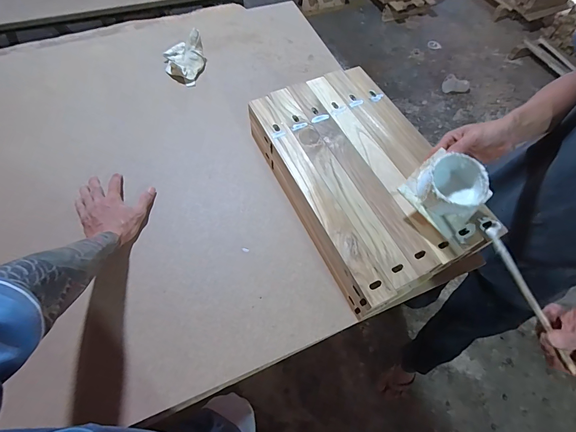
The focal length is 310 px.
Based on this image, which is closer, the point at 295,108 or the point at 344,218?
the point at 344,218

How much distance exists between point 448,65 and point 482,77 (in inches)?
9.71

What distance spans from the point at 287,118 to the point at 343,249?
0.948 feet

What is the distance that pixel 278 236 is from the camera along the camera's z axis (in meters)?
0.583

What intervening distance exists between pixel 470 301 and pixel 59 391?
92.5 cm

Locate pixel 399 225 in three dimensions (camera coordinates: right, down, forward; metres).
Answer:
(0.182, 0.016, 0.505)

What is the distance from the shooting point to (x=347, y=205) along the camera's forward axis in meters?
0.517

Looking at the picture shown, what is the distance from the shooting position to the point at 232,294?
531mm

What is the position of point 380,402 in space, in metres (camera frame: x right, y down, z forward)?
(0.370, 0.747, 1.235)

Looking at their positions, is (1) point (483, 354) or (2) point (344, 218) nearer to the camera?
(2) point (344, 218)

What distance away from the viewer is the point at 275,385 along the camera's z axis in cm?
125.1

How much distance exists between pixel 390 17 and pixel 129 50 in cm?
220.6

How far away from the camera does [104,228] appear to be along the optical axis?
1.788 feet

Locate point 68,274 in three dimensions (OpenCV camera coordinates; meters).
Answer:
(-0.247, 0.066, 0.347)

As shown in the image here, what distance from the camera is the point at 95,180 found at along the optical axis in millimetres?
617

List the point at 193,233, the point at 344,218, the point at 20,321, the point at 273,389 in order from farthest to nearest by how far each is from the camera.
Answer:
the point at 273,389 → the point at 193,233 → the point at 344,218 → the point at 20,321

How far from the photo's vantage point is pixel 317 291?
0.538 meters

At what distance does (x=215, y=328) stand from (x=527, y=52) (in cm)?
279.6

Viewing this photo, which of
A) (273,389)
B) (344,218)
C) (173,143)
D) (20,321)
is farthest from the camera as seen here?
(273,389)

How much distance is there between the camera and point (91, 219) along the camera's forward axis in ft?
1.821

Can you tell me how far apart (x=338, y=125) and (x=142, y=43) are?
581mm

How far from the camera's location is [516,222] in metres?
0.624
